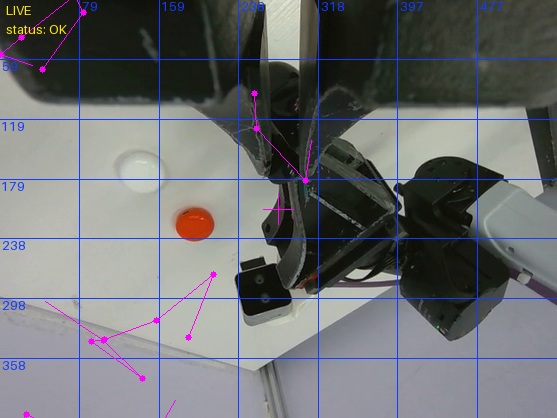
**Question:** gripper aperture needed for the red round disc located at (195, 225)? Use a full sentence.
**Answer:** The red round disc located at (195, 225) is roughly 49 mm across.

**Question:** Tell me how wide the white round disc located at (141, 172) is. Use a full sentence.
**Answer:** The physical width of the white round disc located at (141, 172) comes out to 49 mm.

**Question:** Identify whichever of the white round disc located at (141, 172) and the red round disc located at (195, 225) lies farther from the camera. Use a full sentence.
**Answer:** Comparing how far the white round disc located at (141, 172) and the red round disc located at (195, 225) are from the camera, the farther is the red round disc.

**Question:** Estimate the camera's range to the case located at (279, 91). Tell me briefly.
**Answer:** The case located at (279, 91) sits 159 mm from the camera.

